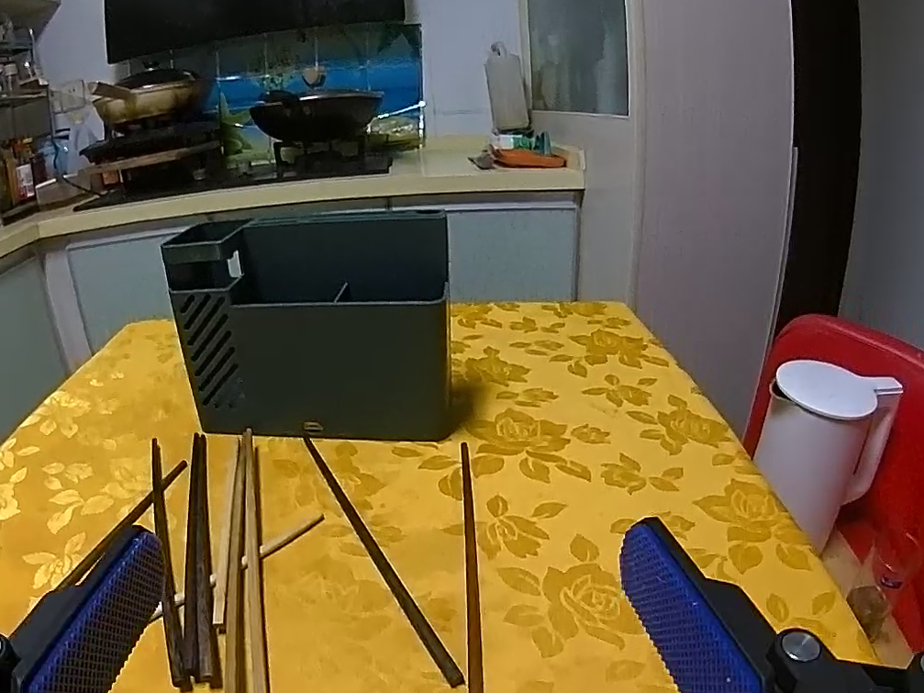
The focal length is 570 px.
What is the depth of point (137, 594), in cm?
9.5
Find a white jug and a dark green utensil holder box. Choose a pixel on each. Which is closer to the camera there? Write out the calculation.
White jug: pixel (829, 419), depth ≈ 45.5 cm
Dark green utensil holder box: pixel (314, 328), depth ≈ 39.9 cm
Depths: 39.9 < 45.5
Closer: dark green utensil holder box
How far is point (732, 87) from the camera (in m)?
0.697
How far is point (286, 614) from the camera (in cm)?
28.7
